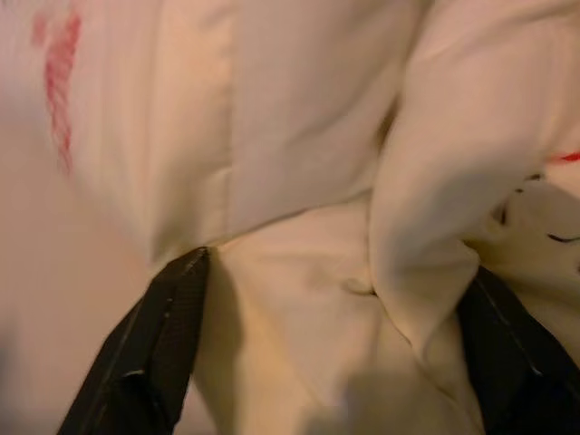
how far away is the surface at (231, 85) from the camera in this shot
about 3.3 inches
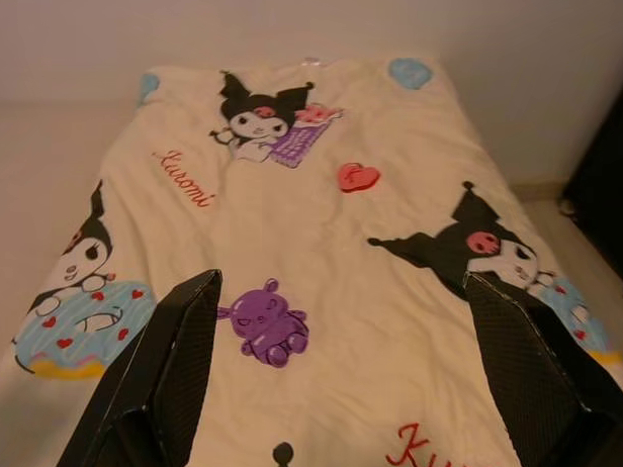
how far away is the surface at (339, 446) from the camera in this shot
about 16.2 inches
